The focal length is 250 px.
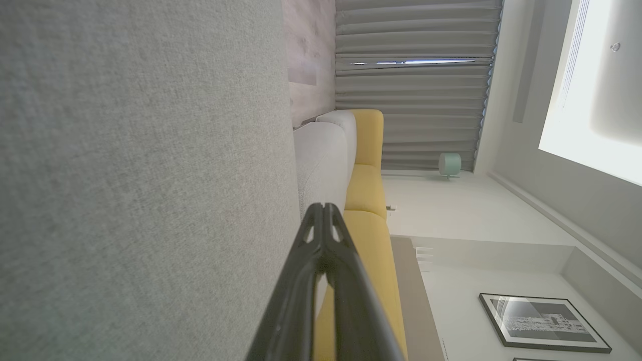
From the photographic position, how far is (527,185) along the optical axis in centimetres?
269.8

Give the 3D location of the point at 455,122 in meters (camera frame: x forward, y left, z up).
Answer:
(3.344, -1.850, 0.955)

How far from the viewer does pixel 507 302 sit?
161.4cm

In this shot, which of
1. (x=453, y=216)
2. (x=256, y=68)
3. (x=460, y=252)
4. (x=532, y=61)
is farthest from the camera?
(x=532, y=61)

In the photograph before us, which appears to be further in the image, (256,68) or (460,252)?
(460,252)

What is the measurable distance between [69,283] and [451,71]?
387.4cm

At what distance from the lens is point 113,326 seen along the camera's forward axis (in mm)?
110

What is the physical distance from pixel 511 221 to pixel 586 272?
2.069ft

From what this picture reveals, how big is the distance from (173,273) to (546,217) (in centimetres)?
302.7

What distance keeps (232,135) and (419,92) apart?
362.5 cm

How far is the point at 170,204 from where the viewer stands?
140 mm

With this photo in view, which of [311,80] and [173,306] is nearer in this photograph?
[173,306]

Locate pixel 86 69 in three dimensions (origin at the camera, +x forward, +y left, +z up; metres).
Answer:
(0.095, 0.096, 0.050)

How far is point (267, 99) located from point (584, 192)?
2.867m

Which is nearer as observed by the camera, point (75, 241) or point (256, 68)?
point (75, 241)

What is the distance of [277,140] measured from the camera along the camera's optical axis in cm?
30.4

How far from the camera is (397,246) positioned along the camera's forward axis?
1.889m

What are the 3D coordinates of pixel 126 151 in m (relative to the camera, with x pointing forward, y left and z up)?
(0.113, 0.092, 0.019)

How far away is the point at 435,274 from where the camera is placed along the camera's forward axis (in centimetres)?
194.1

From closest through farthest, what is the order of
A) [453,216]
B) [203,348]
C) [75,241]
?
[75,241]
[203,348]
[453,216]

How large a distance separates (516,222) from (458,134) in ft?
5.473

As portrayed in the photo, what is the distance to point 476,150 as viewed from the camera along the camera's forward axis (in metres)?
3.386

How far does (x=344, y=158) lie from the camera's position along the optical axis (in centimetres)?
135.6
